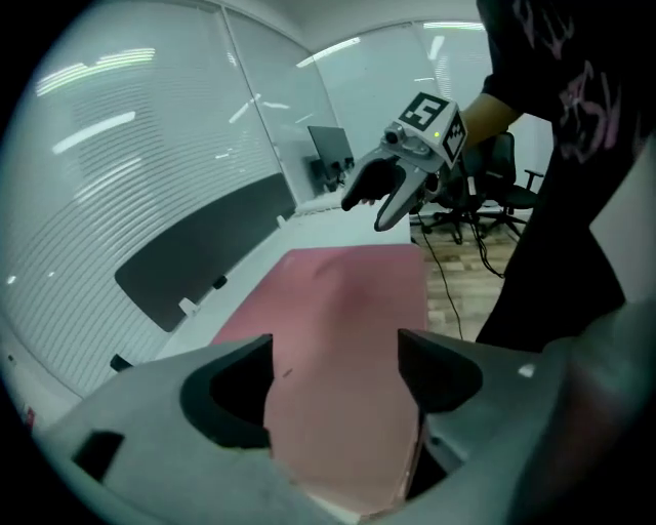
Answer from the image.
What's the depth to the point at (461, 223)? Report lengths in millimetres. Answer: Roughly 1451 mm from the viewpoint.
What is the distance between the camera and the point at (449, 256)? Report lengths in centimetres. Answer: Around 117.6 cm.
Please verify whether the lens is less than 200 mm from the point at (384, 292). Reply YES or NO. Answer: NO
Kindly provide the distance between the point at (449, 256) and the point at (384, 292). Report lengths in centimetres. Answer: Around 132.6 cm, point to point.
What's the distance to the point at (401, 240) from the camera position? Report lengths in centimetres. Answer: Estimated at 36.0 cm.
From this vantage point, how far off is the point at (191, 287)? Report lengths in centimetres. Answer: The depth is 38.1 cm.
